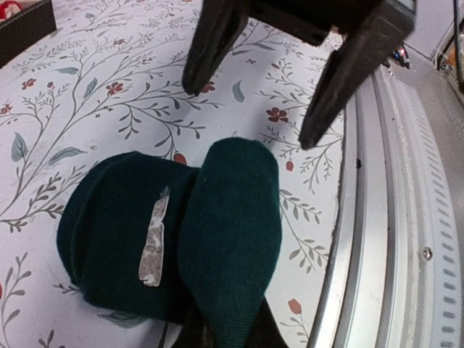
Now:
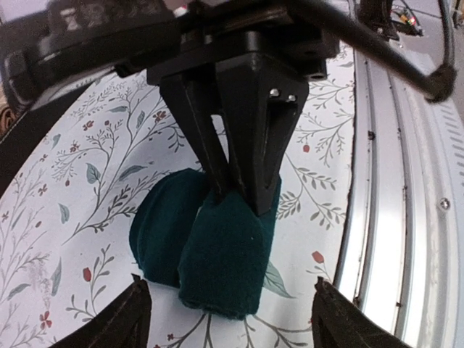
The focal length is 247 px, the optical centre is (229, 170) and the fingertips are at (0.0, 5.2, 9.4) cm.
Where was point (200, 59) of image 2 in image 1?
out of view
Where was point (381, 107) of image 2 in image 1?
[370, 133]
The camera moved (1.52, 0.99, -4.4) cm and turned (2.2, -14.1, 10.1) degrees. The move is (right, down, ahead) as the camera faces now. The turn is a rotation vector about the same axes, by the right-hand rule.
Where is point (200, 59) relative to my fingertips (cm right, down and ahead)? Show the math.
Match in image 1: out of view, so can't triangulate
Depth by eye ≈ 10.1 cm
Right of the camera ≈ -1.3 cm
Down from the camera ≈ -4.9 cm
From the fingertips = (right, down, depth) - fingertips = (-1.3, -4.9, 10.1) - (0.0, 5.2, 9.4) = (-1.3, -10.1, 0.7) cm
Between the fingers? no
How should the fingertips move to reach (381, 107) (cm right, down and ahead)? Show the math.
Match in image 1: (370, 133)
Lens distortion: too large to triangulate
Depth by eye ≈ 20.8 cm
Right of the camera ≈ 15.0 cm
Down from the camera ≈ -6.2 cm
From the fingertips = (right, down, depth) - fingertips = (15.0, -6.2, 20.8) - (0.0, 5.2, 9.4) = (15.0, -11.4, 11.4) cm
Between the fingers? no
